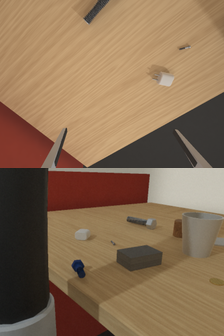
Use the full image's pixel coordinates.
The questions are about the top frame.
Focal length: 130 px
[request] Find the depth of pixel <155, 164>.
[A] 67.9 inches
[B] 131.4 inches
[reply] A
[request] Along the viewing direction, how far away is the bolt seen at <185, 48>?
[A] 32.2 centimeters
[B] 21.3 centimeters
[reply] A
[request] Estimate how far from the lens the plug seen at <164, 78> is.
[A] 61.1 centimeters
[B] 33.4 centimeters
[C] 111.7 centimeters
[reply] B
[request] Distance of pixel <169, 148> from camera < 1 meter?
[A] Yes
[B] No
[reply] B
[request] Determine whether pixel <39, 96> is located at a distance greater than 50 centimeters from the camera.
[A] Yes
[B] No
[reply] B
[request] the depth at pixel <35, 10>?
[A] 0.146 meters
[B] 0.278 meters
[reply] B
